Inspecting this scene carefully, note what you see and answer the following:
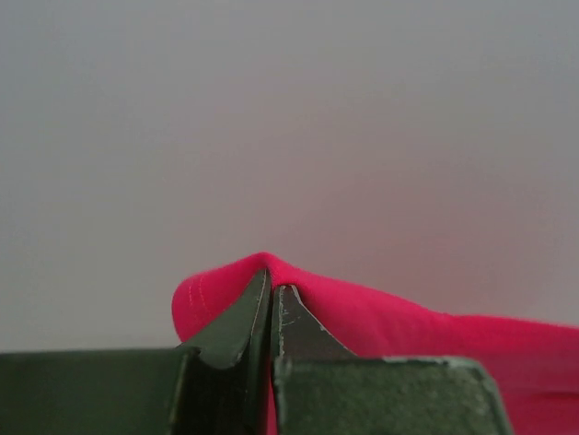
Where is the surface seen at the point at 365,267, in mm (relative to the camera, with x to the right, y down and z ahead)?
(80, 53, 375)

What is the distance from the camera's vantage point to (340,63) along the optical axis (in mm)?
317

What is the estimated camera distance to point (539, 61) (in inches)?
12.62

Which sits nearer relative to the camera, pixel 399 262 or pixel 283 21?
pixel 283 21

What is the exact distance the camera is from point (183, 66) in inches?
12.11

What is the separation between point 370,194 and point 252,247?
12.4cm

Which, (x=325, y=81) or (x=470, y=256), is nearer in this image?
(x=325, y=81)

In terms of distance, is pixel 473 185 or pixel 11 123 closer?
pixel 11 123

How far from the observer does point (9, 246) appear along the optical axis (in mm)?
332

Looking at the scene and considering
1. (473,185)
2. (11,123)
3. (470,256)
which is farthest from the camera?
(470,256)

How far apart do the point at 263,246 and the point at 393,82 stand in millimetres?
193

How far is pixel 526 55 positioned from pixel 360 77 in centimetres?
15.3

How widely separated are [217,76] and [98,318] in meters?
0.274

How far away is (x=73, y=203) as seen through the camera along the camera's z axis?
31.8 cm

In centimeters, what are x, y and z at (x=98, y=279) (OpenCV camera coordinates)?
(-18.7, 6.1, 35.2)

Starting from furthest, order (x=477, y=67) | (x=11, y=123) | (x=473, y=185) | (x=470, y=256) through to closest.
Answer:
(x=470, y=256) > (x=473, y=185) > (x=477, y=67) > (x=11, y=123)

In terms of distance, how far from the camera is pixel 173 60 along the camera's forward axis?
30.6 centimetres

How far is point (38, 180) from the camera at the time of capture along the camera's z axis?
310 mm

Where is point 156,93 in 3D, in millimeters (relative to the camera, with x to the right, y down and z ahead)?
(-115, -106, 309)

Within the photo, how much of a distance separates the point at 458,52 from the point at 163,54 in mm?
259

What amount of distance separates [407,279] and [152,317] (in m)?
0.274

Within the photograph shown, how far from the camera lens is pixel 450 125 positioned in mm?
331

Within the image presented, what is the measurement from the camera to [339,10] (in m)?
0.310
